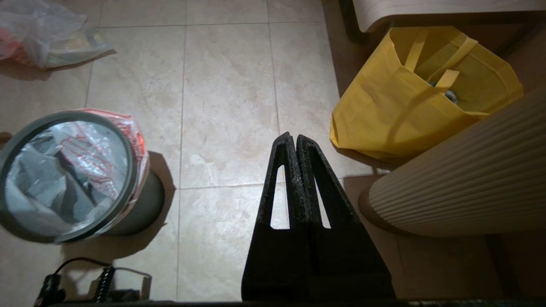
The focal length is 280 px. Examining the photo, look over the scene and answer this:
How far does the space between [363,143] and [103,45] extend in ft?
2.950

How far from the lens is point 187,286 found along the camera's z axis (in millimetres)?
714

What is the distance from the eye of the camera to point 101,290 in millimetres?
478

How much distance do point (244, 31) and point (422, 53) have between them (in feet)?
1.975

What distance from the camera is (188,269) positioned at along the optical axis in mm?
728

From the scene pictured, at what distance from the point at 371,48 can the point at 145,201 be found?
0.895 meters

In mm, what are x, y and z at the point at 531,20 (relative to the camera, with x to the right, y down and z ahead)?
(548, -287, 578)

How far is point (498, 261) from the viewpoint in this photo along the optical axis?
76.2cm

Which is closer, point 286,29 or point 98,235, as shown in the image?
point 98,235

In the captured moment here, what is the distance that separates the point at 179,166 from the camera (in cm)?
81.7

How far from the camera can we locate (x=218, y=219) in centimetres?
77.5

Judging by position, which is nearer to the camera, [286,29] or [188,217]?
[188,217]

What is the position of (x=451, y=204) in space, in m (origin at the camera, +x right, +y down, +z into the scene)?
(0.289, 0.080, 0.443)

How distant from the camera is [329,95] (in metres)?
0.919

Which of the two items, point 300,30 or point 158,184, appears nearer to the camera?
point 158,184

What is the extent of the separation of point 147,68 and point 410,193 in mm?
874

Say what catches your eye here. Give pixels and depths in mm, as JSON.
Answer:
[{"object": "yellow tote bag", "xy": [427, 89], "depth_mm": 526}]

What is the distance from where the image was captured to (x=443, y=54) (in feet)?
2.099
